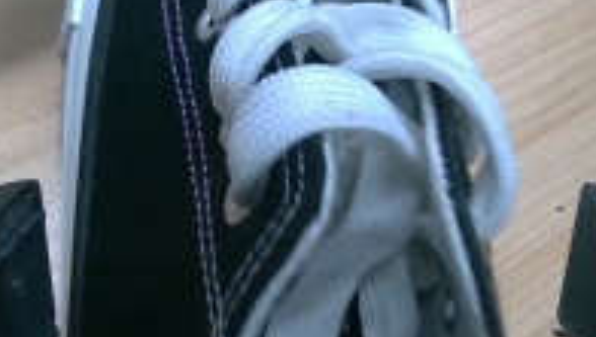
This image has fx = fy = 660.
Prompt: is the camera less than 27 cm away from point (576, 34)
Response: yes

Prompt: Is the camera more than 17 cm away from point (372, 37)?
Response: no

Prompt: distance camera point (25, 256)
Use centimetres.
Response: I'd estimate 8.8 cm.

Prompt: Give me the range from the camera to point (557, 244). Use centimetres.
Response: It's about 18.0 cm away.

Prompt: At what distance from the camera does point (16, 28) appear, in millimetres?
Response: Roughly 166 mm from the viewpoint.

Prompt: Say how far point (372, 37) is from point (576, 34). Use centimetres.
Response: Best guess: 13.4 cm.

